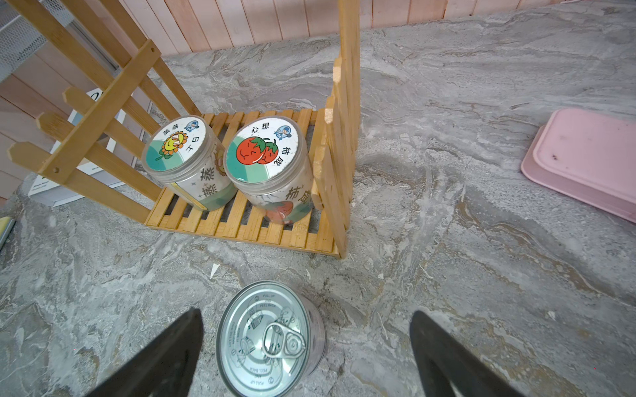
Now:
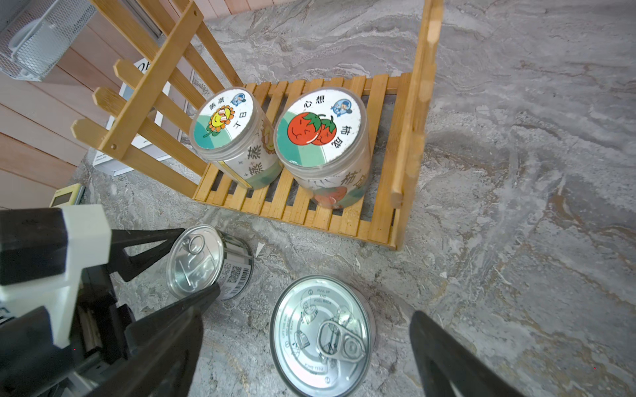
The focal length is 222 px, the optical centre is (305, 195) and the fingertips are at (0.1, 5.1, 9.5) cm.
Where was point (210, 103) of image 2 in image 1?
[164, 129]
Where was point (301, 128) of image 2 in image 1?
[249, 150]
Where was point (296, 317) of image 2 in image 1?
[243, 325]
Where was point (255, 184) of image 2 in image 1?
[210, 205]
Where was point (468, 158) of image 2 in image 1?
[395, 175]
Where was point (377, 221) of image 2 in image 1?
[323, 232]
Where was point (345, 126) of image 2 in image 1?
[285, 148]
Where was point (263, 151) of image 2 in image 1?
[216, 172]
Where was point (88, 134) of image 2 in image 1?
[27, 157]
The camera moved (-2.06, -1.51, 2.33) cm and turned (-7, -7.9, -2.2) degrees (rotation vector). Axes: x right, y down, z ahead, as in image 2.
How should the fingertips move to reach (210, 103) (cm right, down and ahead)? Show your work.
Match in image 1: (164, 129)
Lens distortion: small
With the camera's turn undone = (164, 129) rotated by (7, 7.9, 2.2) degrees = (202, 100)
Parallax in x = 202 - 210 = -8 px, too small to triangulate
Depth ≈ 25.7 cm
Right of the camera ≈ -11.0 cm
Down from the camera ≈ -9.9 cm
Offset = (right, down, depth) - fingertips = (-11.0, -9.9, 25.7) - (0.1, 5.1, 9.5) = (-11.1, -15.0, 16.2) cm
Would the fingertips close on that exact spot? no
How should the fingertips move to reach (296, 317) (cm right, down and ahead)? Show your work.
Match in image 1: (243, 325)
Lens distortion: small
With the camera's turn undone = (243, 325) rotated by (7, 7.9, 2.2) degrees = (274, 286)
Parallax in y = 286 - 317 = -31 px
Pixels from centre = 286 - 195 = 91 px
Depth = (focal length * move down - pixels from centre * move ahead) / parallax = (222 * (-1.51) - 91 * 2.33) / (-31) = (-335.22 - 212.03) / (-31) = -547.25 / (-31) = 17.7 cm
Right of the camera ≈ -0.7 cm
Down from the camera ≈ 9.1 cm
Offset = (right, down, depth) - fingertips = (-0.7, 9.1, 17.7) - (0.1, 5.1, 9.5) = (-0.8, 4.0, 8.2) cm
Would the fingertips close on that exact spot? no
